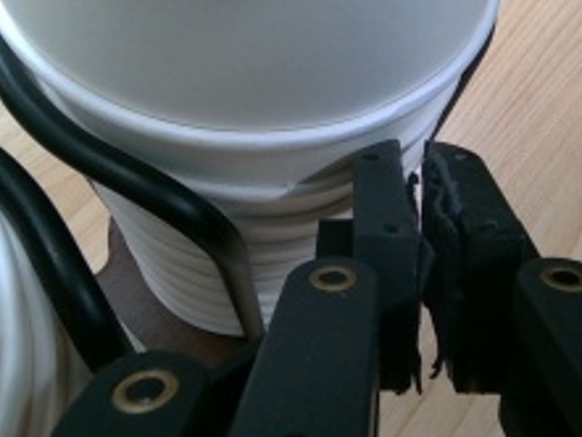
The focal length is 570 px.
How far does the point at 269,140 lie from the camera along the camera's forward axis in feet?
0.280

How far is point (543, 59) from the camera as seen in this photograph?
277 millimetres

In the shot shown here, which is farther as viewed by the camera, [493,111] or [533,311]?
[493,111]

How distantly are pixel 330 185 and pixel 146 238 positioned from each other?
61 mm

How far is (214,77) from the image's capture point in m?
0.076

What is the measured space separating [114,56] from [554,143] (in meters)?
0.233

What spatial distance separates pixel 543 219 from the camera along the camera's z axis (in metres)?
0.240

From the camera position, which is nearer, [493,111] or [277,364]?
[277,364]

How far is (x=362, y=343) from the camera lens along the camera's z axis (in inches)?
2.42

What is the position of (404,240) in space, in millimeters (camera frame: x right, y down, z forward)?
(16, 3, 77)

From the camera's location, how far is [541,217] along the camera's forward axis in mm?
240

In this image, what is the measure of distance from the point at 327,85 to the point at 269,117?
1.0cm

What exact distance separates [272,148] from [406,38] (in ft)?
0.094

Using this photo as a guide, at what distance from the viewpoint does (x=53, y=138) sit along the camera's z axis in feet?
0.296

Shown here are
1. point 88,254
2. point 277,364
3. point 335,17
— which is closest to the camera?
point 277,364

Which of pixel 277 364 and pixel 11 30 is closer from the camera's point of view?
pixel 277 364

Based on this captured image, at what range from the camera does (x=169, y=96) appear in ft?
0.261

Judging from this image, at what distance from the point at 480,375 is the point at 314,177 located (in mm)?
41

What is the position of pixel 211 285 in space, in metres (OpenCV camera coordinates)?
(-0.020, 0.018, 0.157)

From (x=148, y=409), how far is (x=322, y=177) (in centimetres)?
5.0

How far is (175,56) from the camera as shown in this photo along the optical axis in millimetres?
74

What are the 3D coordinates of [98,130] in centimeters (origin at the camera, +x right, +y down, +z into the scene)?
(-2.9, -1.3, 8.9)

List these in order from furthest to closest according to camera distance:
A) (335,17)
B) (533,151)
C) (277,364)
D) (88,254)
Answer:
(533,151), (88,254), (335,17), (277,364)
